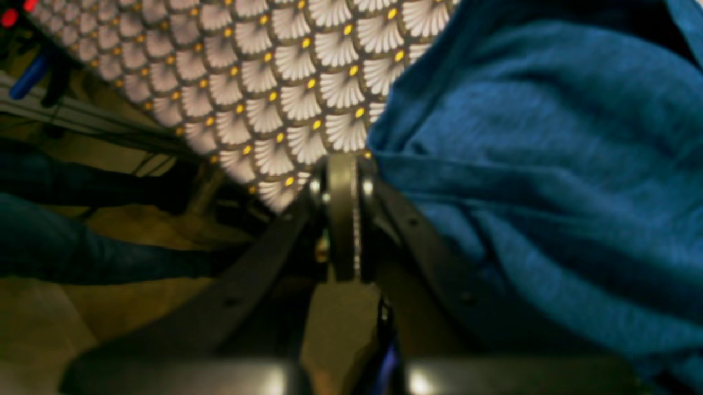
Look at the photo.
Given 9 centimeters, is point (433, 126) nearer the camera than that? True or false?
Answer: false
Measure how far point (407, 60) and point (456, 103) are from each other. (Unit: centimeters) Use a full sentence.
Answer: As the crow flies, point (407, 60) to point (456, 103) is 4.6 centimeters.
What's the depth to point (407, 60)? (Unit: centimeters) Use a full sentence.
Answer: Point (407, 60) has a depth from the camera of 17.1 centimeters.
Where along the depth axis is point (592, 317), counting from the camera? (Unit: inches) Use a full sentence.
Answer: The distance between the lens and point (592, 317) is 4.6 inches.
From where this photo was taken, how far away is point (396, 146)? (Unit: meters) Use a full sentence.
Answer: The distance between the lens and point (396, 146) is 0.157 meters.
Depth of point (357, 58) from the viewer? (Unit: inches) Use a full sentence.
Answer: From the lens, point (357, 58) is about 7.1 inches away.
